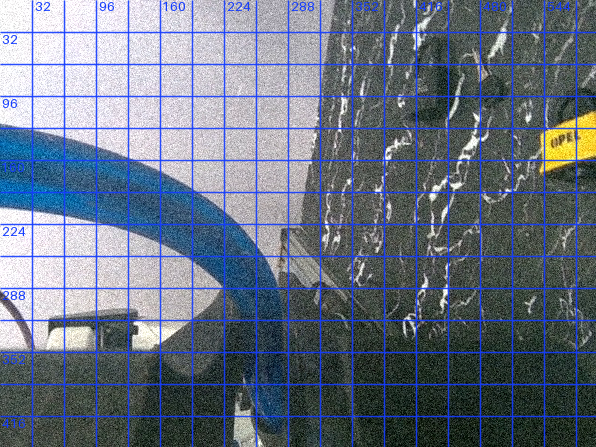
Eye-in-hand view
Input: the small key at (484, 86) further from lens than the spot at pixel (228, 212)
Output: no
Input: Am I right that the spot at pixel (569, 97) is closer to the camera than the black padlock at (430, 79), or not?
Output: yes
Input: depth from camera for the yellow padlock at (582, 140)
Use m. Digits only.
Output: 0.299
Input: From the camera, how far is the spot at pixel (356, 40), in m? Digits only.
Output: 0.635
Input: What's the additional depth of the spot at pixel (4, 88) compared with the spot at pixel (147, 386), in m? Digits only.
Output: 0.578
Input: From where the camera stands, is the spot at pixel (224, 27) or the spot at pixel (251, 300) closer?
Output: spot at pixel (251, 300)
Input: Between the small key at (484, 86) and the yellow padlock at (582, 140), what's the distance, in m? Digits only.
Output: 0.131
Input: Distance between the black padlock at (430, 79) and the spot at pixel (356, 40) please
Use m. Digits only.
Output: 0.233
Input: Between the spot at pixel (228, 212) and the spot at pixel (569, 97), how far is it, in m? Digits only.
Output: 0.632
